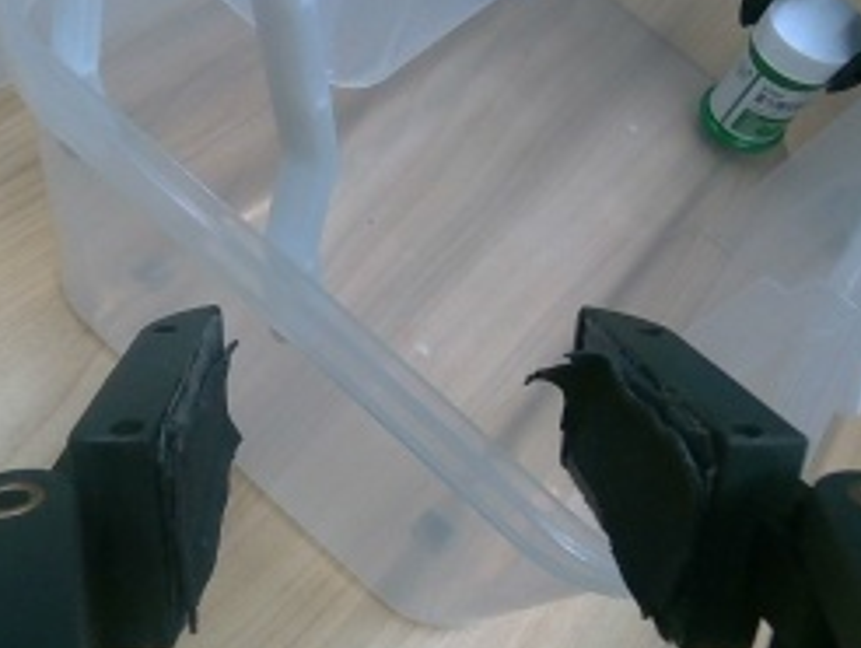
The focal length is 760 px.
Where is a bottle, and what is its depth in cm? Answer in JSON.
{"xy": [778, 64], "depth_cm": 29.9}
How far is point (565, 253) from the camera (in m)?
0.294
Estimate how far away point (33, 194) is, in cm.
24.7
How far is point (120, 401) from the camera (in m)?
0.084
